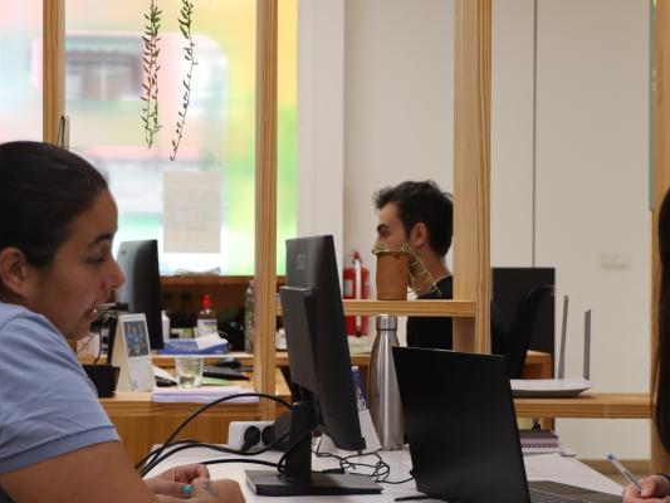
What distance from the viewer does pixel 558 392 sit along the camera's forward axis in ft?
10.6

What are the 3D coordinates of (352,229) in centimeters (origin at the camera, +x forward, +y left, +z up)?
(671, -10, 12)

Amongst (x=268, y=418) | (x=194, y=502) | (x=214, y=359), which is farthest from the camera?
(x=214, y=359)

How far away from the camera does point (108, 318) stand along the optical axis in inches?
171

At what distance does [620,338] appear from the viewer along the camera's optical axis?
684 cm

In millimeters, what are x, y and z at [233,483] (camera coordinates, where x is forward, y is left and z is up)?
(1976, 165, -376)

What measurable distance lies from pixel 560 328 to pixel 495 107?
1290 mm

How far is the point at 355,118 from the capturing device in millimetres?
6710

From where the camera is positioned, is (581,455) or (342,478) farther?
(581,455)

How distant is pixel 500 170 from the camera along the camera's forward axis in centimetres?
680

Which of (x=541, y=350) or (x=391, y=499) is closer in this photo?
(x=391, y=499)

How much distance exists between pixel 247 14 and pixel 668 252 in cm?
454

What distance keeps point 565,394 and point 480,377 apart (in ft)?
3.91

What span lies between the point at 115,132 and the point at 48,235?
496 cm

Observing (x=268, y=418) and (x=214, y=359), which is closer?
(x=268, y=418)

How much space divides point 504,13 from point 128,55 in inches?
82.1

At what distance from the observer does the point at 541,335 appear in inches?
246

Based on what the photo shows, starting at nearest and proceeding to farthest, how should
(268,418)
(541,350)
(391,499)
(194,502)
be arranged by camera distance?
(194,502) → (391,499) → (268,418) → (541,350)

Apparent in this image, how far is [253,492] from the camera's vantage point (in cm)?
252

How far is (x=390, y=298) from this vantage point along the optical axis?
3.34 metres

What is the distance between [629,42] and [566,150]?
0.71m

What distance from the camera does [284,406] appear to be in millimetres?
3191

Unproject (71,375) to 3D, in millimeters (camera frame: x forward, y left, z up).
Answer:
(1419, 307, -144)
